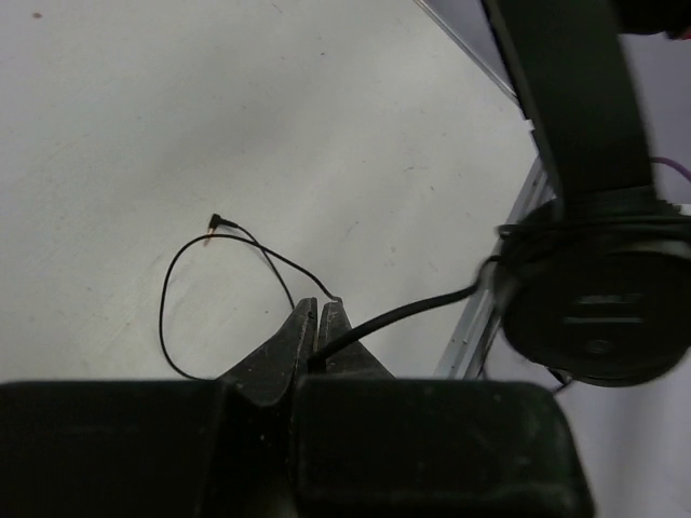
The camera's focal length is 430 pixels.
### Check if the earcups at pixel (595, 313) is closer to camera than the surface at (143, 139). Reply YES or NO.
YES

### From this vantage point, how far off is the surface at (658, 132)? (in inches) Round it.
24 in from the camera.

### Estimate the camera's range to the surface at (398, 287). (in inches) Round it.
About 17 in from the camera.

